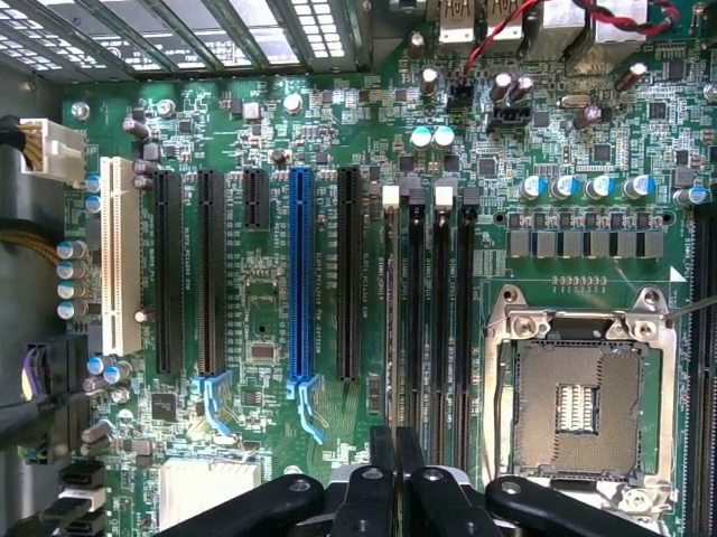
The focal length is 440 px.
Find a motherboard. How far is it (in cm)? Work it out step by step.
Location: (332, 256)
Edge pixels: (80, 288), (690, 286)
Apparent size = √((690 - 80)² + (288 - 286)²) = 610 px
True size ≈ 26.5 cm
Distance from the camera = focal length · true size / apparent size = 440 · 26.5 / 610 = 19.1 cm
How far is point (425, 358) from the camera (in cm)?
18.9
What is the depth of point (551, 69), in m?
0.181
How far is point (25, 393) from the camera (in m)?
0.170
